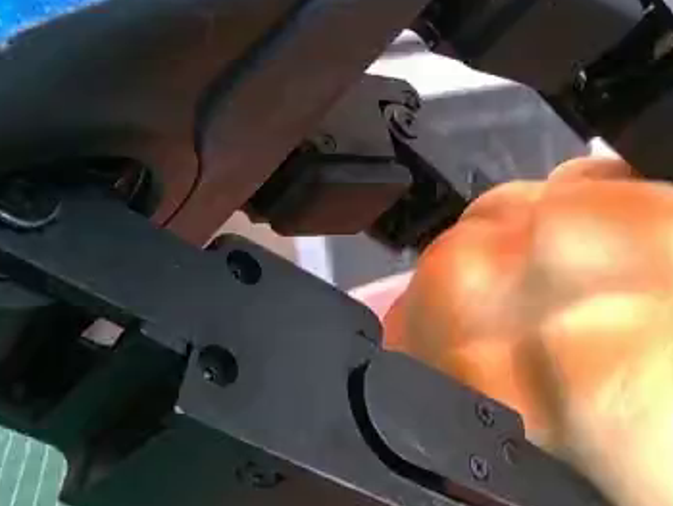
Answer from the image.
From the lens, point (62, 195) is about 6.7 cm away.
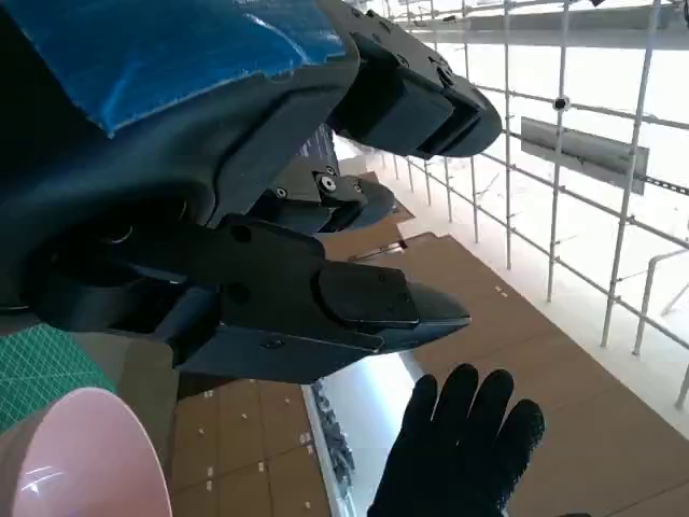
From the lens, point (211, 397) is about 269.3 cm away.
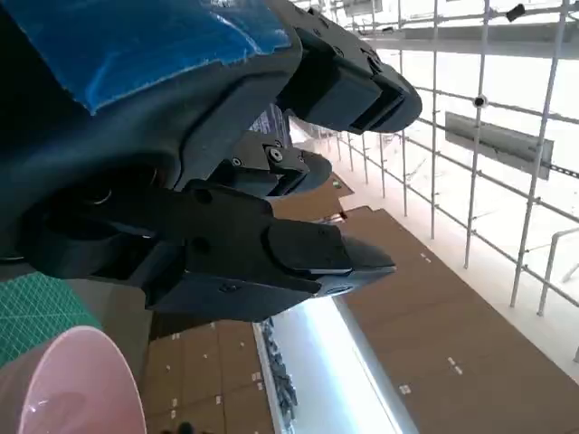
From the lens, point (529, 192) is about 260.2 cm away.
